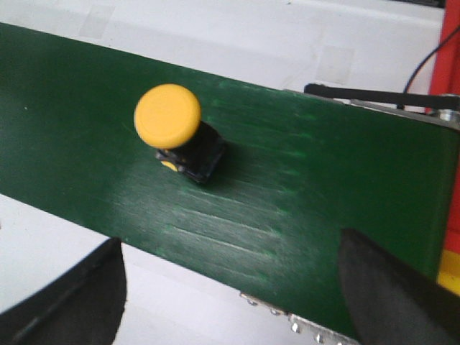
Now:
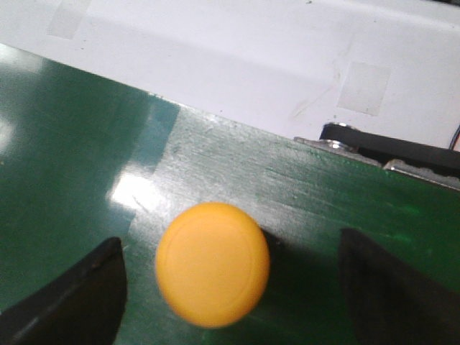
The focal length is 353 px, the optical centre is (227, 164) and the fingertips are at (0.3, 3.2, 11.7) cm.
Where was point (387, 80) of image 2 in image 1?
[351, 57]
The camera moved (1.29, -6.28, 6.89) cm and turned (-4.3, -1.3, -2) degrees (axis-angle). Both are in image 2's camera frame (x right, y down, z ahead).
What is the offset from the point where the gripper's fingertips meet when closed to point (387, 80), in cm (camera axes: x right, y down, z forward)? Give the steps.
In image 1: (351, 57)
Lens distortion: small
With the camera's turn undone = (351, 57) rotated by (4.3, 1.3, 2) degrees = (368, 31)
Disparity in y = 31 - 80 = -49 px
Pixels from centre = 31 - 164 = -133 px
Depth = (focal length * move down - pixels from centre * move ahead) / disparity = (353 * (-6.28) - (-133) * 6.89) / (-49) = (-2216.84 - (-916.37)) / (-49) = -1300.47 / (-49) = 26.5 cm
Right of the camera: about 11.8 cm
Down from the camera: about -6.3 cm
Offset = (right, down, depth) - fingertips = (11.8, -6.3, 26.5) - (0.3, 3.2, 11.7) = (11.5, -9.5, 14.8) cm
Between the fingers? no
